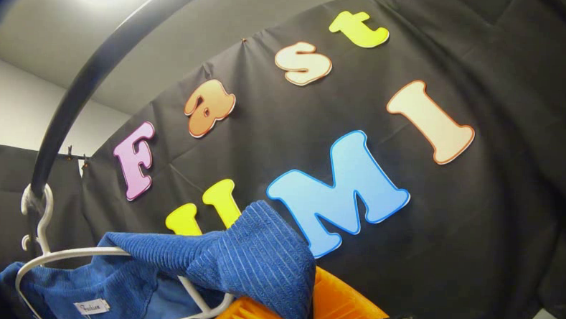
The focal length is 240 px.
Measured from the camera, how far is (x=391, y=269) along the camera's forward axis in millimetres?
478

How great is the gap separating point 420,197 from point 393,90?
382mm

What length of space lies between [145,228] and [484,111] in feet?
4.15

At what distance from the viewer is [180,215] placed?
27.00 inches

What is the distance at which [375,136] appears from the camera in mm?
615

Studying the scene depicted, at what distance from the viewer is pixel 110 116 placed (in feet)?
6.14

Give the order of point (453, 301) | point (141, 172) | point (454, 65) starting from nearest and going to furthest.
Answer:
point (453, 301) < point (454, 65) < point (141, 172)

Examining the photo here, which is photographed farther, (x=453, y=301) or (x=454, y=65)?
(x=454, y=65)

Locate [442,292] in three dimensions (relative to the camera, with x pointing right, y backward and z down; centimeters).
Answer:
(41.3, -40.0, 40.7)

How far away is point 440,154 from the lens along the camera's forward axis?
0.54m

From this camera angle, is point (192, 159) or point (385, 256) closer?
point (385, 256)

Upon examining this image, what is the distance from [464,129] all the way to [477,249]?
16.01 inches

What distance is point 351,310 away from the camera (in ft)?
0.27

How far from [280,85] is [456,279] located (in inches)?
34.51

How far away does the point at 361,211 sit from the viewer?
56.1cm

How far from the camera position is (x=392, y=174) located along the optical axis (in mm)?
567

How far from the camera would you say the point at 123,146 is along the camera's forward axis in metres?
0.84

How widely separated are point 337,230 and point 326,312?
1.665 feet

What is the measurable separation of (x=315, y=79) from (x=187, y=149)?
52.1 cm

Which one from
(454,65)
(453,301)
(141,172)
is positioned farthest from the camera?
(141,172)

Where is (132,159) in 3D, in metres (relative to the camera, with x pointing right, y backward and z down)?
(-0.628, -0.809, -0.001)

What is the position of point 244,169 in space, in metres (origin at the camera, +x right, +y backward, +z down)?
(-0.116, -0.693, 0.036)

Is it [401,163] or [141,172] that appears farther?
[141,172]
